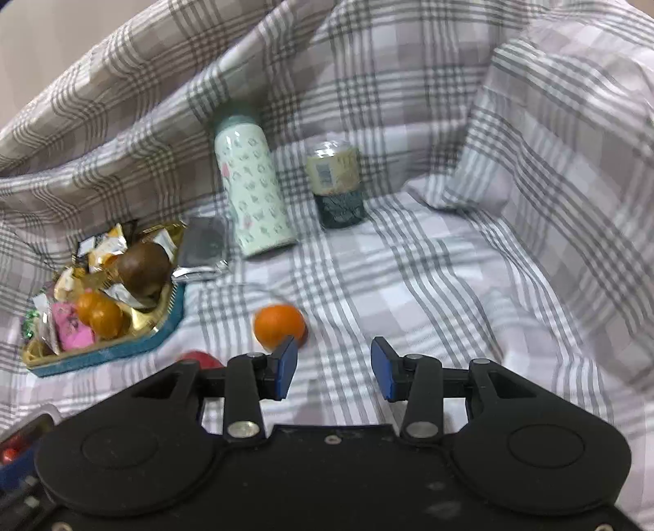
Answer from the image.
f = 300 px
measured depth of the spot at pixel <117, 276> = 31.9 cm
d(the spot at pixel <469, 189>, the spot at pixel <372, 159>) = 11.7 cm
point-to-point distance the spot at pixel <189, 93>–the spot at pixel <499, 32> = 35.2 cm
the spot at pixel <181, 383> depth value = 7.2 cm
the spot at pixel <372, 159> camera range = 33.8 cm
